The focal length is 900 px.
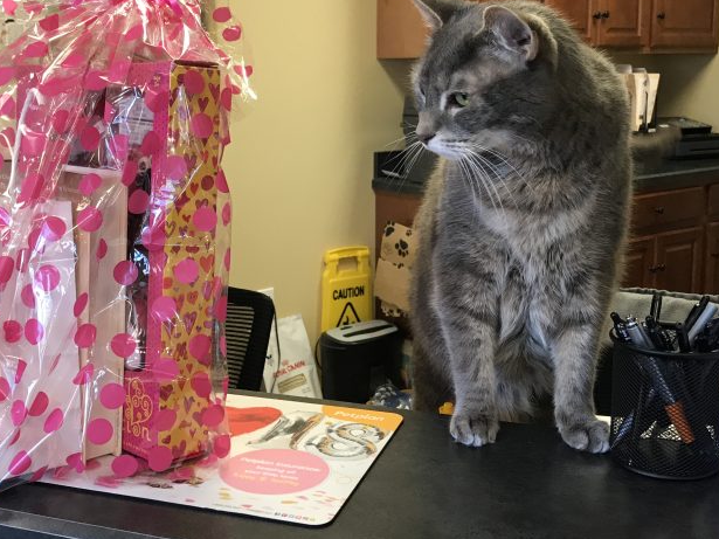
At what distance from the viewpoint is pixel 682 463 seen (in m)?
0.90

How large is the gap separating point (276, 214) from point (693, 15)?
8.02 feet

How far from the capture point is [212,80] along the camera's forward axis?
2.74 ft

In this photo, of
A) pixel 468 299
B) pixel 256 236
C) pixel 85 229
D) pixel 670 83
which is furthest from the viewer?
pixel 670 83

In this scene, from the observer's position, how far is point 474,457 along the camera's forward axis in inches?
37.6

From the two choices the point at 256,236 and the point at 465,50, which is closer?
the point at 465,50

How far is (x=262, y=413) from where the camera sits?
1.05 meters

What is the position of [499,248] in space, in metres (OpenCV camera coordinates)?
(0.18, -0.03, 1.15)

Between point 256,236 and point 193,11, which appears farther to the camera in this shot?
point 256,236

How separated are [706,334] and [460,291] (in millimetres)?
359

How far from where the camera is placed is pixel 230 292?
2104 mm

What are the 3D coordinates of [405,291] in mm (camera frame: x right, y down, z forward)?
(170, 82, 3444)

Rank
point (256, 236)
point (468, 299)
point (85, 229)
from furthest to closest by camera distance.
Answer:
point (256, 236), point (468, 299), point (85, 229)

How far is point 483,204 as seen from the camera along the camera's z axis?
116 cm

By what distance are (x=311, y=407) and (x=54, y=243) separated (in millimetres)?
408

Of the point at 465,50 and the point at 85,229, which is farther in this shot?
the point at 465,50

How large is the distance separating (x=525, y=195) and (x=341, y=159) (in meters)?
2.42

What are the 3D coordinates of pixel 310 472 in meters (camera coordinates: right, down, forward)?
(-0.05, 0.20, 0.89)

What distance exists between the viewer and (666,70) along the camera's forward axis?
4860mm

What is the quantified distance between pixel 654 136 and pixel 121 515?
376 centimetres

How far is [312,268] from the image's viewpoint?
350 cm

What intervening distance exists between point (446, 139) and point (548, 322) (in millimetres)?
271

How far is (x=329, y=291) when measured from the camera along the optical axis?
140 inches
